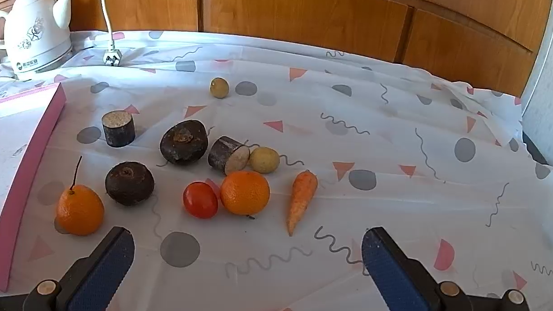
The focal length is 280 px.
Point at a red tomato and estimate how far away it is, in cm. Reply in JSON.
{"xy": [199, 197], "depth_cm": 21.0}
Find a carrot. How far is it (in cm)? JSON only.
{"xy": [307, 182], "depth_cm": 23.7}
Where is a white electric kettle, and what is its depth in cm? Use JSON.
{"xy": [36, 39], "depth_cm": 38.8}
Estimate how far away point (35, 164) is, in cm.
23.0
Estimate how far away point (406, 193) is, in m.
0.249
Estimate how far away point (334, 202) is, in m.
0.242
